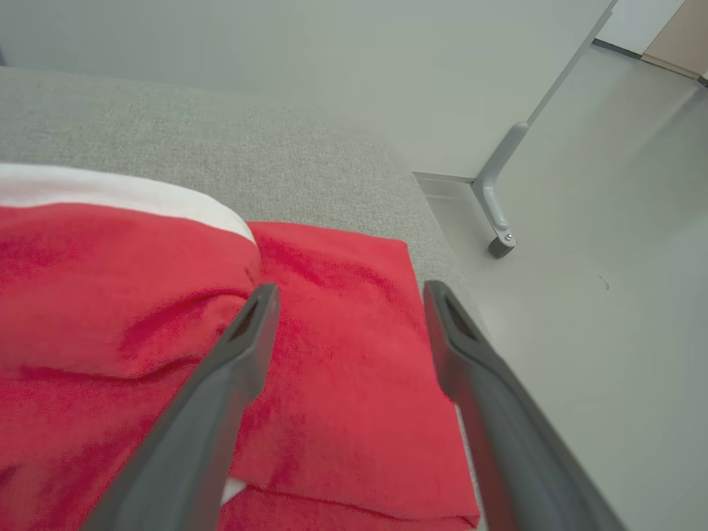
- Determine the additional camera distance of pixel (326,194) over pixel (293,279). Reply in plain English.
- Roughly 3.4 inches.
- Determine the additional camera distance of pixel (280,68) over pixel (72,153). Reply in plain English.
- Roughly 15.3 inches.
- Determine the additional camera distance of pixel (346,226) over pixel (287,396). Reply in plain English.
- Roughly 4.4 inches.
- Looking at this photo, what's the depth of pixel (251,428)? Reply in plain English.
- Estimated at 5.4 inches.
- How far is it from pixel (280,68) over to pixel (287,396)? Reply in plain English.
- Somewhere around 23.9 inches.
